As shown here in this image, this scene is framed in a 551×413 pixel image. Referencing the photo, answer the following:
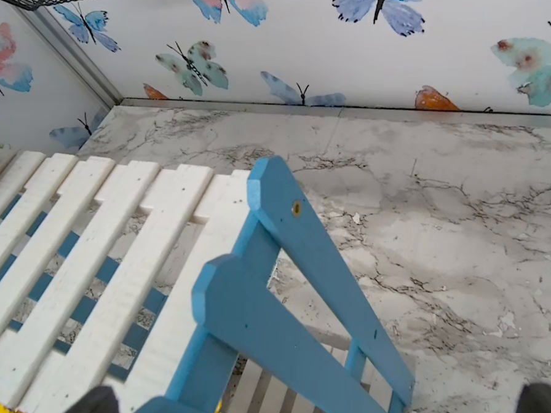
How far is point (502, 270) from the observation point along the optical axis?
37.2 cm

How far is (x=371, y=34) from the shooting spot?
1.565ft

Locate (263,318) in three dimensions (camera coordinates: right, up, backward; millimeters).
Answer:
(-3, -35, -145)

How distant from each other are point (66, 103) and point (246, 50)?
0.435 metres

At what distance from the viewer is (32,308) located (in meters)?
0.193

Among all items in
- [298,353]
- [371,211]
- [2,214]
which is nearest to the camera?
[298,353]

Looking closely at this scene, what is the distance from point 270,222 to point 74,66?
810 millimetres

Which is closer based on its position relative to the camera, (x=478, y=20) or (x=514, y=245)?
(x=514, y=245)

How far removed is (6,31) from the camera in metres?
0.735

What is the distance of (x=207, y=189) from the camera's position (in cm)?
17.5

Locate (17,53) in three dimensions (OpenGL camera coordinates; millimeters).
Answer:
(-452, 256, -753)

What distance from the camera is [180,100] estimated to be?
2.577 ft

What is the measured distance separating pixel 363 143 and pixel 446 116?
0.107 metres

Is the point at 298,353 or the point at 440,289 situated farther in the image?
the point at 440,289

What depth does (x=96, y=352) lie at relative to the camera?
150 millimetres

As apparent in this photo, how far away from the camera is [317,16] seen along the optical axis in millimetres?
490

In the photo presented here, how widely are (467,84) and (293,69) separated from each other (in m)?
0.236

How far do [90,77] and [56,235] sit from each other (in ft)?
2.402

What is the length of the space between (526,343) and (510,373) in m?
0.027

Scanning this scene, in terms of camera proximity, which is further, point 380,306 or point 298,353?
point 380,306

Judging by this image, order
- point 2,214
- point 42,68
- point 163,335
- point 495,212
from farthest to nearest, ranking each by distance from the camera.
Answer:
1. point 42,68
2. point 495,212
3. point 2,214
4. point 163,335

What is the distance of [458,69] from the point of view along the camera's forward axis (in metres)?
0.460

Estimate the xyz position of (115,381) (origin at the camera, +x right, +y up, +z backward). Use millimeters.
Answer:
(-51, -53, -144)
